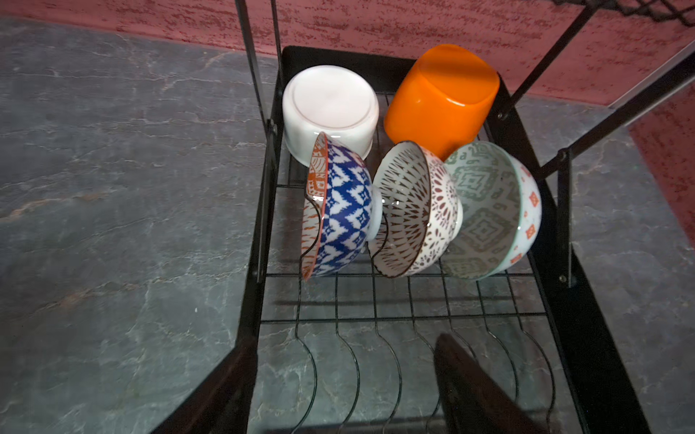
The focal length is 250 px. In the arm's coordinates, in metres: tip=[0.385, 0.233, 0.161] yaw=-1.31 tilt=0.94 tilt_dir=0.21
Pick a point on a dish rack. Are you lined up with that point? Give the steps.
Dish rack: at (346, 330)
Going straight down, the gripper lands at: (330, 347)
Gap right in the picture ≈ 0.015 m
Gap up in the picture ≈ 0.014 m
Picture right, in the arm's axes = (cos(yaw), sin(yaw)) = (cos(-1.31), sin(-1.31)) = (0.258, -0.966)
Picture up, in the arm's axes = (-sin(yaw), cos(yaw)) = (0.966, 0.258)
Move = gap right × picture right + gap up × picture up = 0.015 × (0.258, -0.966) + 0.014 × (0.966, 0.258) = (0.017, -0.011) m
New position = tip + move = (0.385, 0.233) + (0.017, -0.011) = (0.402, 0.222) m
Length of the move = √(0.017² + (-0.011)²) = 0.02025 m
Lined up (within 0.02 m)? 0.02025 ≥ 0.02, so no
